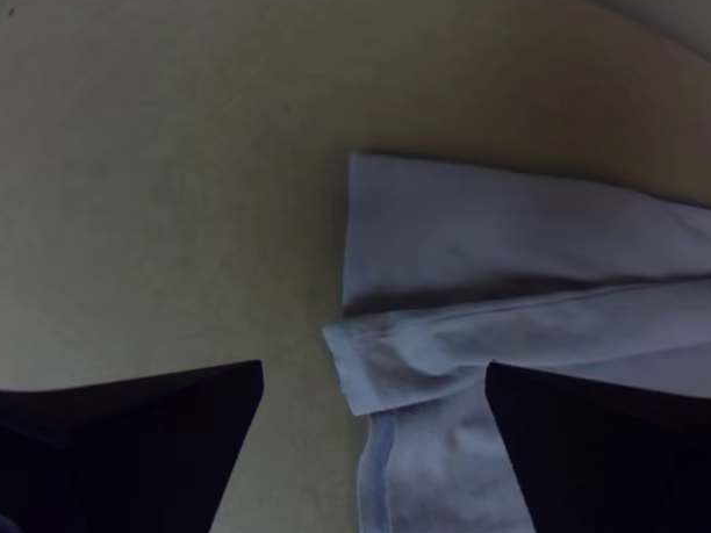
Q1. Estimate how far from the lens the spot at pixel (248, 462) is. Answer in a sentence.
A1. The depth is 16.2 cm.

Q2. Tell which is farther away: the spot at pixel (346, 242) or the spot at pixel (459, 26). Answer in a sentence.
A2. My answer is the spot at pixel (459, 26).

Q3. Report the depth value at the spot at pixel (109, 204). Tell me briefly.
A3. Roughly 17.6 cm.

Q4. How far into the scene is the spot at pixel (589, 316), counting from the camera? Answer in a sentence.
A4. Its depth is about 19.1 cm.

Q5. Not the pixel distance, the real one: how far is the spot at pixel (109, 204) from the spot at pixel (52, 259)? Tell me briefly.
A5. approx 4.4 cm

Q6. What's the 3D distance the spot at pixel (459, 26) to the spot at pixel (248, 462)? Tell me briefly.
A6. 28.0 cm or so.

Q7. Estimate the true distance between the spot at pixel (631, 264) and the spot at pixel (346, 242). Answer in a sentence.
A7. That's roughly 17.4 cm.

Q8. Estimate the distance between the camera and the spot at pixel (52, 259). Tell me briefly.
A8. About 16.7 cm from the camera.

